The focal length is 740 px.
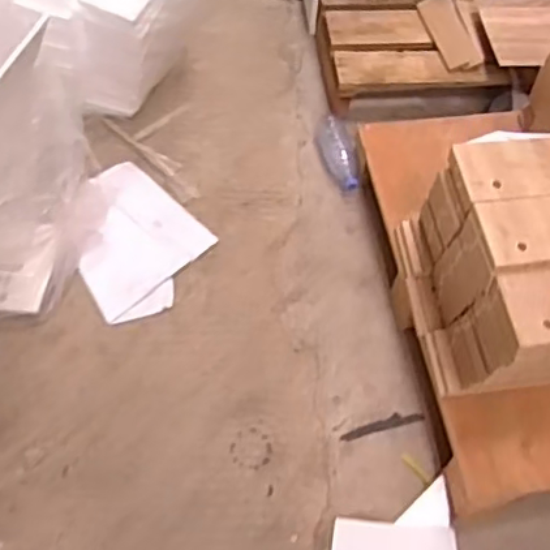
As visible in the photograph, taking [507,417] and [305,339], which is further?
[305,339]

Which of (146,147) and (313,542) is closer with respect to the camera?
(313,542)

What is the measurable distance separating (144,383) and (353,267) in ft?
1.573

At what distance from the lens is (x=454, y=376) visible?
4.131 feet

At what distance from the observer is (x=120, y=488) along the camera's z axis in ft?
4.292

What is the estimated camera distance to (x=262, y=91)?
175.9 cm

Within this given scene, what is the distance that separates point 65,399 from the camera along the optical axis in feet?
4.560

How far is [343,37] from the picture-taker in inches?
68.49

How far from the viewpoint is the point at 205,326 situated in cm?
146.6

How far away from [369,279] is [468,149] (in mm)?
415

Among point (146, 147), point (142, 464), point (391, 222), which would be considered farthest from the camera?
point (146, 147)

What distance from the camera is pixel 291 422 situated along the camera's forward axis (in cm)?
137.0

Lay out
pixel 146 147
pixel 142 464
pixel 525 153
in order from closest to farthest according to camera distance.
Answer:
1. pixel 525 153
2. pixel 142 464
3. pixel 146 147

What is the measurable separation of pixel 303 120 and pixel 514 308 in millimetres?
823

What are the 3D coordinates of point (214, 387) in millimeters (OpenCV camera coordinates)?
(-111, 210, 1409)

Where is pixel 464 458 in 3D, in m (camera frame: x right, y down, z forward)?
(0.318, 0.305, 1.228)

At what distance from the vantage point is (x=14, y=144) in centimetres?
126.8

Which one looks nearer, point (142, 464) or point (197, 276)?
point (142, 464)

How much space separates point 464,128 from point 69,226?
0.892 m

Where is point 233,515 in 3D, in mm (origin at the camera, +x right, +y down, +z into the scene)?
(-67, 407, 1286)

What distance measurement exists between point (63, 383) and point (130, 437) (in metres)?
0.165

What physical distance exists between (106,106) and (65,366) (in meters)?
0.566

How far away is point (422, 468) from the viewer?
52.48 inches
